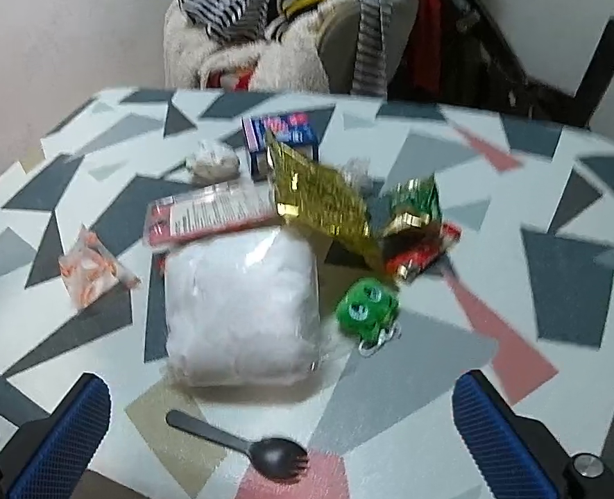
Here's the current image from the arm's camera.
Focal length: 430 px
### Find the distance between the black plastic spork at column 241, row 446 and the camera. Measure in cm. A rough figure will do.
about 26 centimeters

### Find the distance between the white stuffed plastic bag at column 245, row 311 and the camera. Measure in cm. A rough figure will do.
about 27 centimeters

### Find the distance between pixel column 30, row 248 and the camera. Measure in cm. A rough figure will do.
about 42 centimeters

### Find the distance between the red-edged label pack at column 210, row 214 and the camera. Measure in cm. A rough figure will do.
about 39 centimeters

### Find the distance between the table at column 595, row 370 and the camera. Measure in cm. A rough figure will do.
about 27 centimeters

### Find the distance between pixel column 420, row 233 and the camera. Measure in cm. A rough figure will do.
about 37 centimeters

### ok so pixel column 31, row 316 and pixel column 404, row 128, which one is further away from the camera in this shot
pixel column 404, row 128

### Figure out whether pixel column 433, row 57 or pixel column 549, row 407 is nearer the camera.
pixel column 549, row 407

